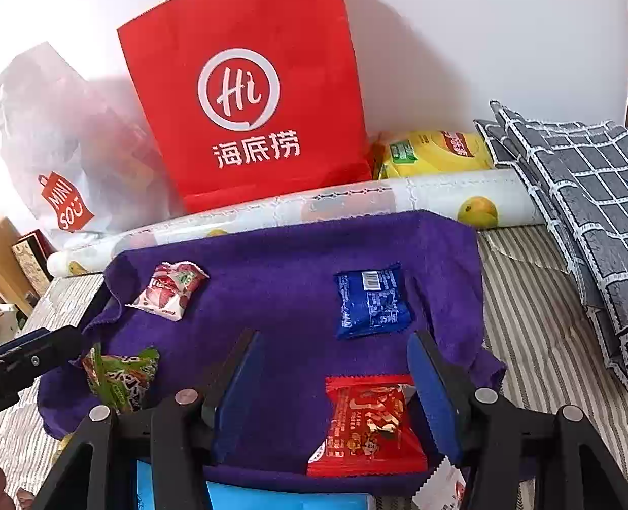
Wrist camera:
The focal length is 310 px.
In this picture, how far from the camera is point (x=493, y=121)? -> 0.341 m
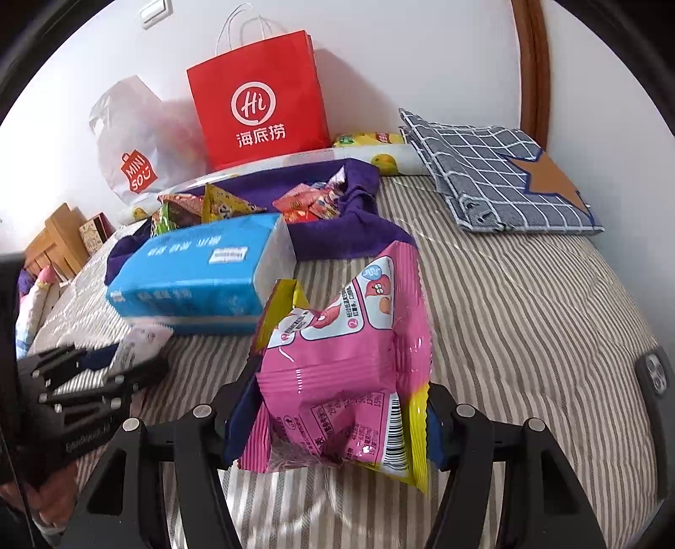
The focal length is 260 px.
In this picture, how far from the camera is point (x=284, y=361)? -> 0.085 m
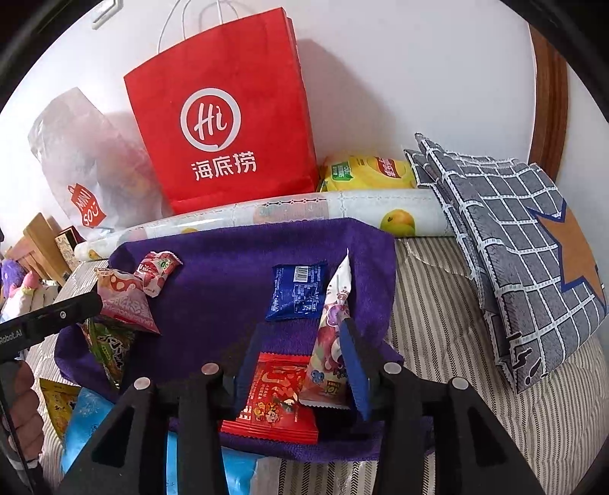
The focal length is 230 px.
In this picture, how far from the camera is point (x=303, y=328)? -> 0.183 m
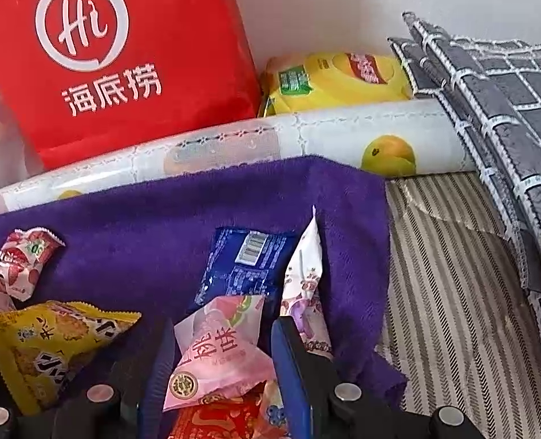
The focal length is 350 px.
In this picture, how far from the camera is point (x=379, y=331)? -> 0.140 m
